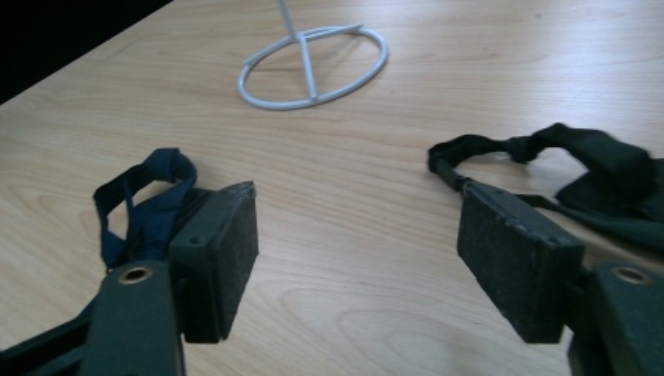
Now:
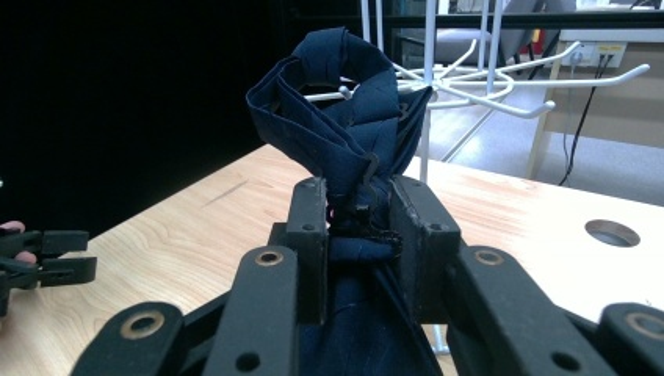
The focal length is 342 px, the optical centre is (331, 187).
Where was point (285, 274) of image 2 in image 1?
on the gripper
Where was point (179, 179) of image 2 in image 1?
hidden
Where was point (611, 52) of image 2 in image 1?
out of view
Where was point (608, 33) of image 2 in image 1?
out of view
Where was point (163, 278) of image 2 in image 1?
[49, 126]
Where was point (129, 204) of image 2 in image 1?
hidden
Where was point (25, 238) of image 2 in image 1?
out of view
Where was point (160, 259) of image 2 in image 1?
[47, 114]
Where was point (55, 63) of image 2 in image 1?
out of view
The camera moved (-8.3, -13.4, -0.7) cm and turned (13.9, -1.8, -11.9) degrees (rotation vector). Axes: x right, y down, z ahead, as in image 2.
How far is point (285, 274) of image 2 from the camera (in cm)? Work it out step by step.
Same point in image 1: it moves with the camera, so can't triangulate
Estimated depth ≈ 6.4 cm
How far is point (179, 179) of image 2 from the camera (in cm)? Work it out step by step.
Same point in image 1: hidden, so can't triangulate
Estimated depth ≈ 114.6 cm
